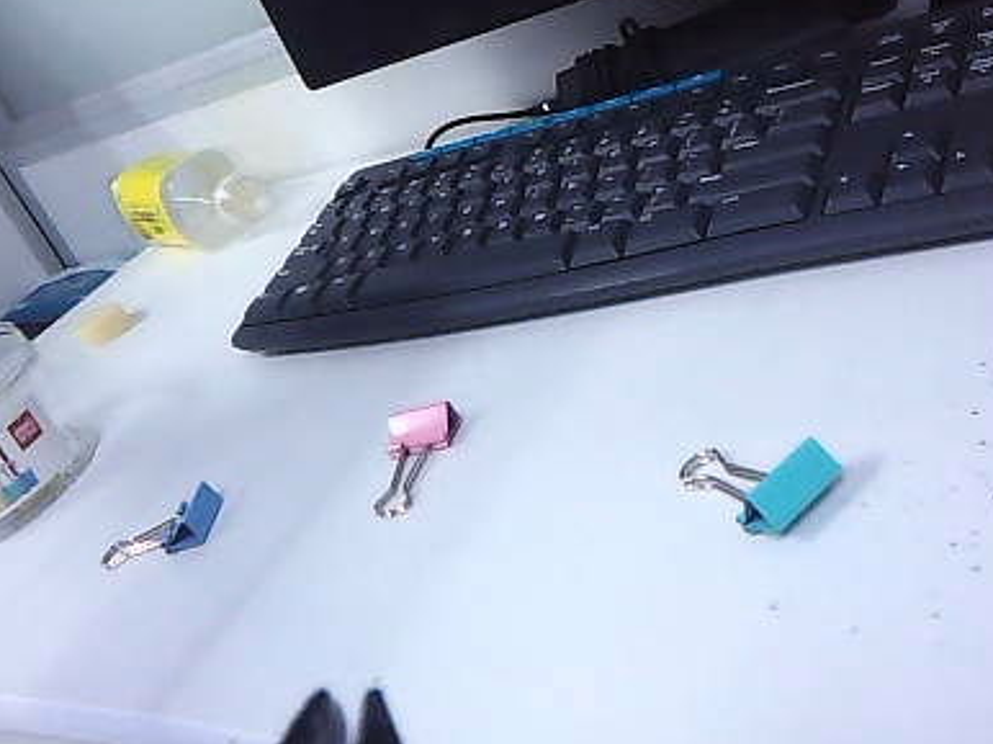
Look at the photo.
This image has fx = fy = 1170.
What's the sideways correction so the jaws line up with the teal clip located at <785, 492>? Reply in plain English.
Measured sideways from the fingers, the position of the teal clip located at <785, 492> is 3.4 inches right.
Give the depth of the teal clip located at <785, 492> relative to the camera. Reply in plain English.
The scene depth at the teal clip located at <785, 492> is 11.7 inches.
